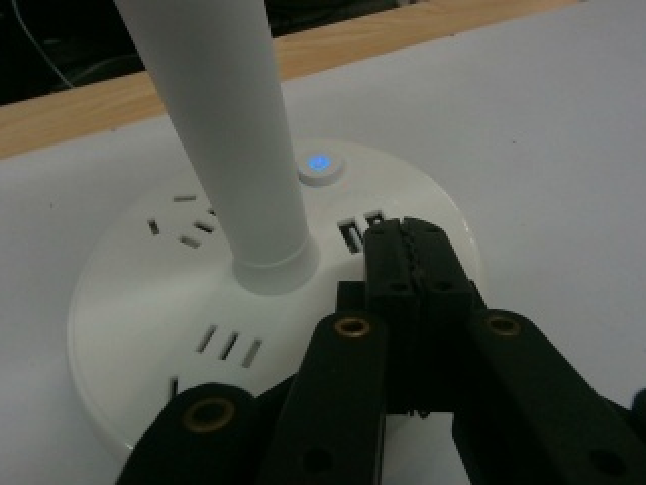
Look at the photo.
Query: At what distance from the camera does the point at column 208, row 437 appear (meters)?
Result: Close to 0.053m.
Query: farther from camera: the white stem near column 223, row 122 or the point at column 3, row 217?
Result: It's the point at column 3, row 217.
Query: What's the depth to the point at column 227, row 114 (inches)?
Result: Its depth is about 3.1in.
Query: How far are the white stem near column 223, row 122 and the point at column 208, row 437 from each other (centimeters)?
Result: Close to 5.3cm.
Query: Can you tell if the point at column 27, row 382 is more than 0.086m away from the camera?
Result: yes
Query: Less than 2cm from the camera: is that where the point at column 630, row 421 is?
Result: no
